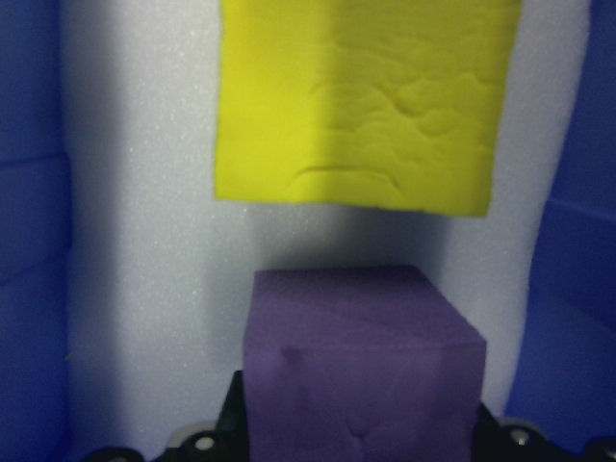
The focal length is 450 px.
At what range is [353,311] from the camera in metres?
0.126

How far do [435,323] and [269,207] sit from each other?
69 mm

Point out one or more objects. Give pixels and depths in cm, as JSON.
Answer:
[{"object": "purple block", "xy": [362, 356], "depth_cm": 10.7}]

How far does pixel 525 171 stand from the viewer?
0.156 metres

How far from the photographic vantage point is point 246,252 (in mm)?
158

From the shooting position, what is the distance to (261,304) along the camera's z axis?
0.428ft

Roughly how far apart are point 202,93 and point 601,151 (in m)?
0.127

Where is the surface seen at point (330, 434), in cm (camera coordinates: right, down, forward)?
(0.5, 5.1, 11.2)

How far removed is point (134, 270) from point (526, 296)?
0.144m

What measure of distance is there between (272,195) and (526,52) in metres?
0.109

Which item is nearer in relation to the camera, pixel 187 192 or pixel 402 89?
pixel 402 89

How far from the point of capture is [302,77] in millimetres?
88

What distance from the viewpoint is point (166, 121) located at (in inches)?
5.77

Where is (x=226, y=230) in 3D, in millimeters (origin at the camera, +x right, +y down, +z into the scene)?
(-30, 0, 156)

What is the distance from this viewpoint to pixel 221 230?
0.511ft

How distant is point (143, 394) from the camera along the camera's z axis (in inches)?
6.59

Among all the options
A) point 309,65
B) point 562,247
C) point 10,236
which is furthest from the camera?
point 562,247
